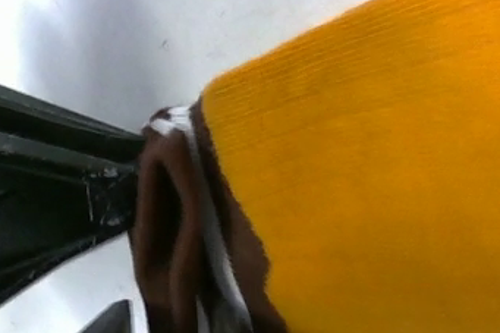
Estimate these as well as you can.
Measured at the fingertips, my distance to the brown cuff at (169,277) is 14 mm.
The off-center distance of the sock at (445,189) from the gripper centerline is 49 mm right.
